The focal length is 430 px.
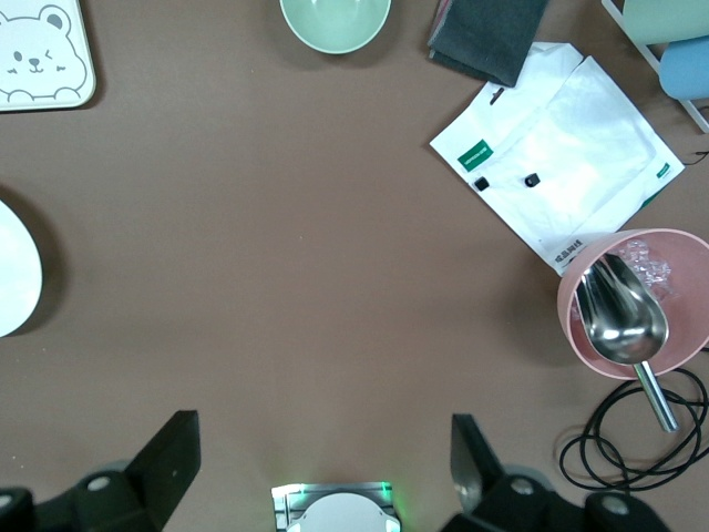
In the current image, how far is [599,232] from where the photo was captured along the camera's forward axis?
579 millimetres

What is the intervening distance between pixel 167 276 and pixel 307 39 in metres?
0.36

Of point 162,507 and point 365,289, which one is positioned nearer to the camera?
point 162,507

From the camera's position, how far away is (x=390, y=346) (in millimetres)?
628

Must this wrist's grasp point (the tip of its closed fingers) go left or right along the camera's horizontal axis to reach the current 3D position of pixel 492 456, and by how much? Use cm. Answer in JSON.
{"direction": "right", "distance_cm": 4.9}

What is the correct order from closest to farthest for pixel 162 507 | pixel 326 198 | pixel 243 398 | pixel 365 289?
pixel 162 507 → pixel 326 198 → pixel 365 289 → pixel 243 398

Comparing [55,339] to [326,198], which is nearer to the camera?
[326,198]

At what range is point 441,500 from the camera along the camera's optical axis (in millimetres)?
710

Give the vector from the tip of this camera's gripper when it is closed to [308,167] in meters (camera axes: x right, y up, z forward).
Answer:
(-0.052, 0.189, 0.391)

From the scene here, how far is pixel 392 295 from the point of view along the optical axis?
0.61 metres

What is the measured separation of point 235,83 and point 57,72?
0.21m

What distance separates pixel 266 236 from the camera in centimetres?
57.8

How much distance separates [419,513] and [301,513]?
19.7 centimetres

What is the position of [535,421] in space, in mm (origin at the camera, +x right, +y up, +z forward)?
(281, -242, 672)

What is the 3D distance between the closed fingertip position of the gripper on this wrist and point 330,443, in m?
0.56

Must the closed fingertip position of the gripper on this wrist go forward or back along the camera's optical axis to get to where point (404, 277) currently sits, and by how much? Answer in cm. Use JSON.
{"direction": "forward", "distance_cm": 43.5}

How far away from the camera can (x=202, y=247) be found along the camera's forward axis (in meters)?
0.58

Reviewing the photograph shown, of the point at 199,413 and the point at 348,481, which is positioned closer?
the point at 199,413

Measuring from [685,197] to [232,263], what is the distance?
0.62 meters

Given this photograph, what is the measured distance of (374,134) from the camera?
0.55m

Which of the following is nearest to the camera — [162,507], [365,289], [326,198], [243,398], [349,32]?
[162,507]

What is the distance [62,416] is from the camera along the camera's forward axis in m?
0.65

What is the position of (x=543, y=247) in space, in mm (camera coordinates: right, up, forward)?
(256, 28, 588)

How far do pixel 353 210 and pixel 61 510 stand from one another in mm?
494

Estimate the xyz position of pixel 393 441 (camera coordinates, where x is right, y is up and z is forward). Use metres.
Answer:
(0.058, -0.274, 0.675)

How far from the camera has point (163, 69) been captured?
51.8 cm

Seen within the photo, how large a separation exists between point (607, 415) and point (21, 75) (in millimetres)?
936
